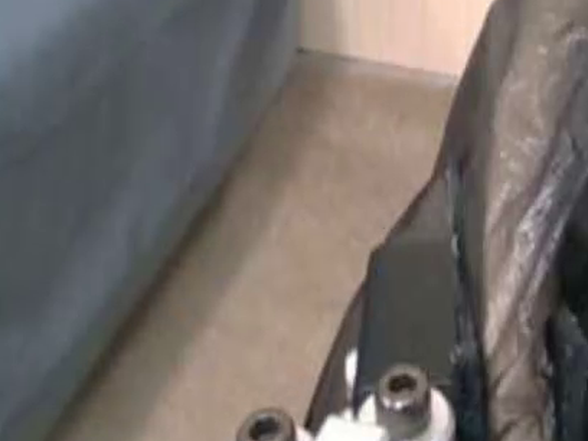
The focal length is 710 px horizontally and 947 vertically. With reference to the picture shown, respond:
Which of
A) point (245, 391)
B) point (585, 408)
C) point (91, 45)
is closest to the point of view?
point (585, 408)

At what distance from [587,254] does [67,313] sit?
56.7 cm

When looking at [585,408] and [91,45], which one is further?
[91,45]

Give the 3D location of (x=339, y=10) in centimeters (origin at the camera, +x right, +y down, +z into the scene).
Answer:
(7.2, -23.8, 107.3)

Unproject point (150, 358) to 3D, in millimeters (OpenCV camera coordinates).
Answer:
(-145, 108, 784)

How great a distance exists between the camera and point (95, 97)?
629 mm

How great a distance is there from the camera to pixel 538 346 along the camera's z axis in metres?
0.104

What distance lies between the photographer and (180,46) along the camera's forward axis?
0.727m

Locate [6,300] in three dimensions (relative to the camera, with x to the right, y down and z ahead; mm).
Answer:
(-208, 44, 571)

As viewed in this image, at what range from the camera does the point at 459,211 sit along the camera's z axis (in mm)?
132

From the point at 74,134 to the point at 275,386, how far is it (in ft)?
0.883

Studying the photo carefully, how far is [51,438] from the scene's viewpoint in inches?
28.90

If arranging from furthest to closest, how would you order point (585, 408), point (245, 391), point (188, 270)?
point (188, 270)
point (245, 391)
point (585, 408)

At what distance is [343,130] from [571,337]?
900mm

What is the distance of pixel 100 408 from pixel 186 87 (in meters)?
0.254

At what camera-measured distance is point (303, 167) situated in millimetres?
954

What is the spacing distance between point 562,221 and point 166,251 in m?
0.682

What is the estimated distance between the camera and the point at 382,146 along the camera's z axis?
0.969 m

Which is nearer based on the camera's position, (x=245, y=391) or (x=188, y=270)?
(x=245, y=391)

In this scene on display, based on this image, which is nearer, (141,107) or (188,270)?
(141,107)

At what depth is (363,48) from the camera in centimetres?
108.9

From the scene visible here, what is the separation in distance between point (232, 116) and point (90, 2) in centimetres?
22.8

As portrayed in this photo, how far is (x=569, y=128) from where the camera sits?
0.363 ft
